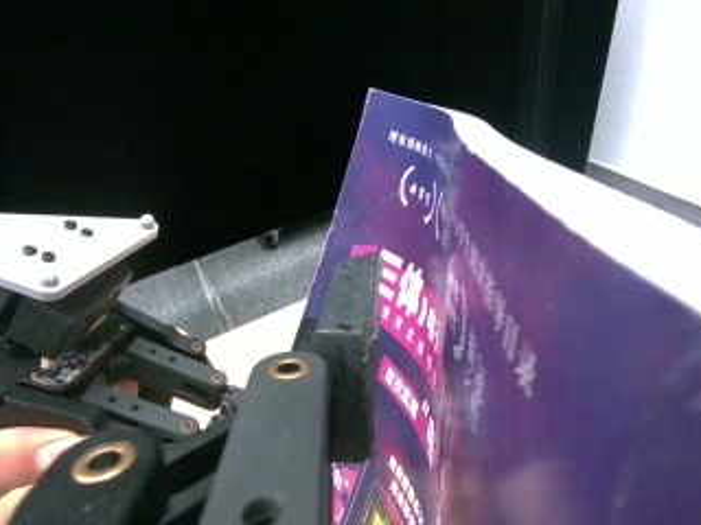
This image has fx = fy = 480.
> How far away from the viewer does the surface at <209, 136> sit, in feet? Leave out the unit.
4.2
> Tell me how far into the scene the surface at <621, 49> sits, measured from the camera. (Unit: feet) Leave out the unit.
4.6
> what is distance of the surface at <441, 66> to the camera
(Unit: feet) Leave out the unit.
4.8
